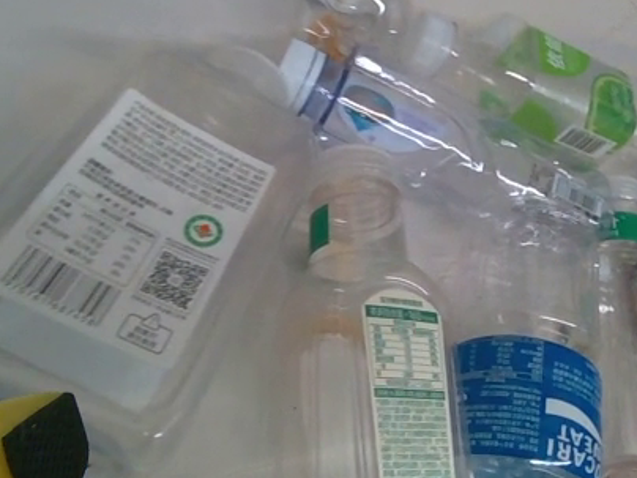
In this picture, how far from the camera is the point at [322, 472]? 18.6 centimeters from the camera.
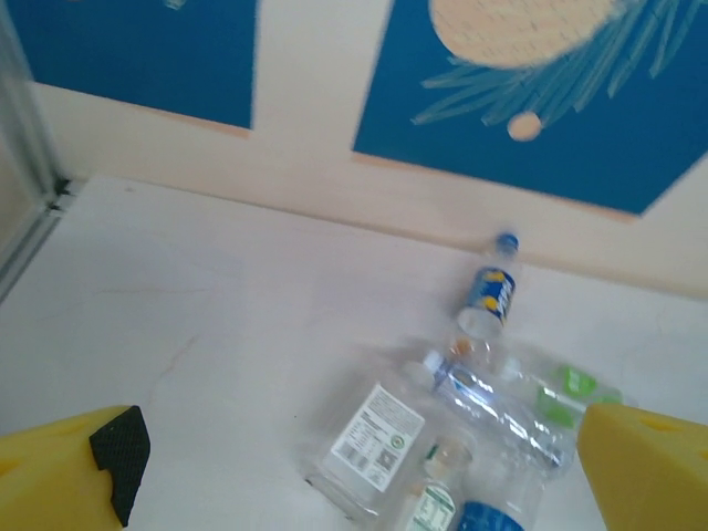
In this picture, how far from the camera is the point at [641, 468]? 7.4 centimeters from the camera.
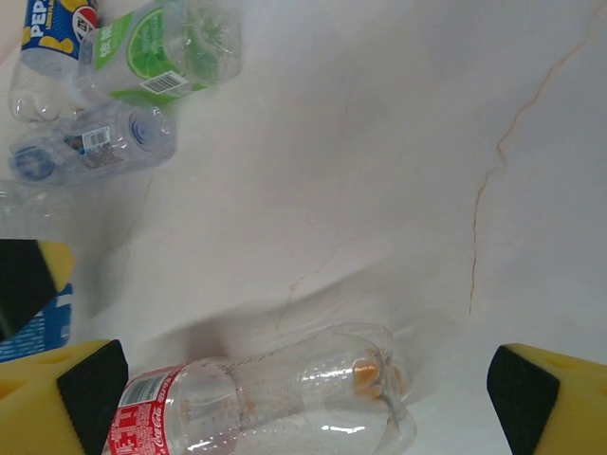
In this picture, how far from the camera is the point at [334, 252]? 22.5 centimeters from the camera.
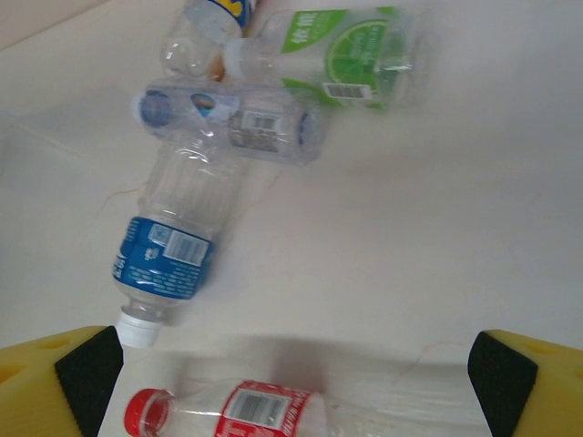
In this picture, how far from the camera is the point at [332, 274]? 25.2 centimeters from the camera.
